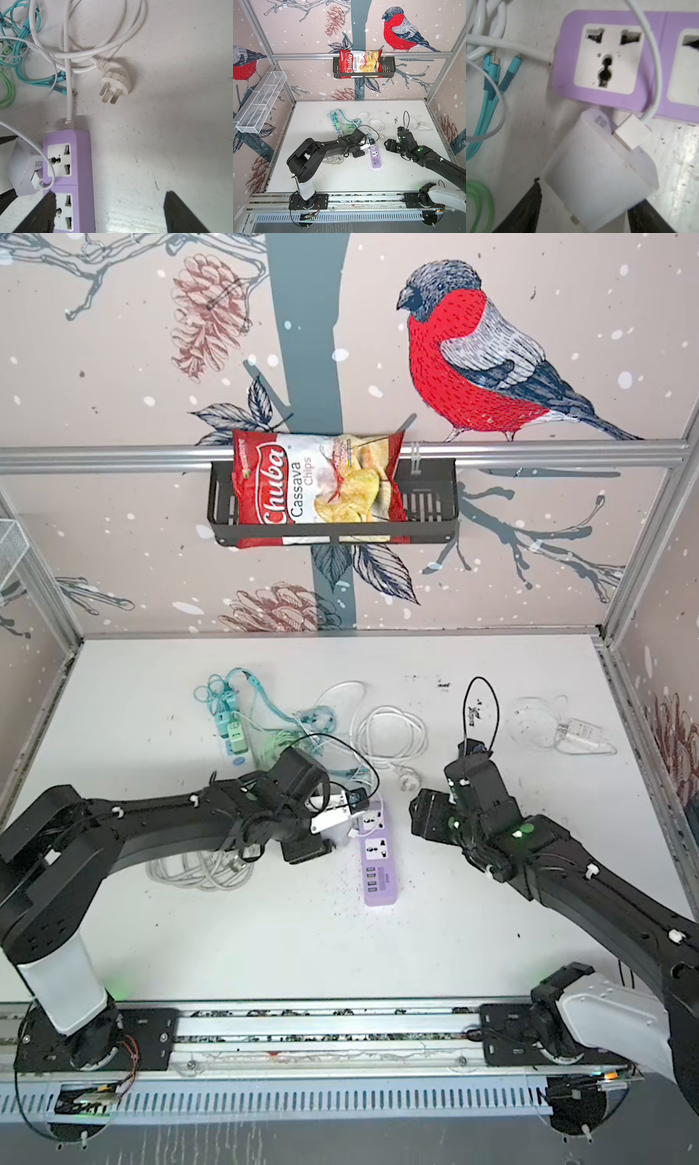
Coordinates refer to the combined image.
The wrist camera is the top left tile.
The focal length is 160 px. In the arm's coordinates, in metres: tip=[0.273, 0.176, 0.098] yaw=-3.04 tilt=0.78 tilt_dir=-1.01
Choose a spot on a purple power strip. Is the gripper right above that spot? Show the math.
Purple power strip: pixel (82, 165)
Where the gripper would land: (142, 174)
Gap right in the image ≈ -0.063 m
Gap up in the image ≈ 0.008 m
Image right, in the arm's axes = (cos(yaw), sin(yaw)) = (cos(-3.04), sin(-3.04)) = (-0.995, -0.101)
Image up, in the arm's axes = (-sin(yaw), cos(yaw)) = (0.101, -0.995)
Move = gap right * image right + gap up * image up = -0.063 * (-0.995, -0.101) + 0.008 * (0.101, -0.995) = (0.063, -0.002) m
New position = tip + move = (0.273, 0.176) + (0.063, -0.002) = (0.336, 0.174) m
Length of the move = sqrt(0.063^2 + (-0.002)^2) = 0.063 m
Lined up (within 0.02 m)? 0.063 >= 0.02, so no
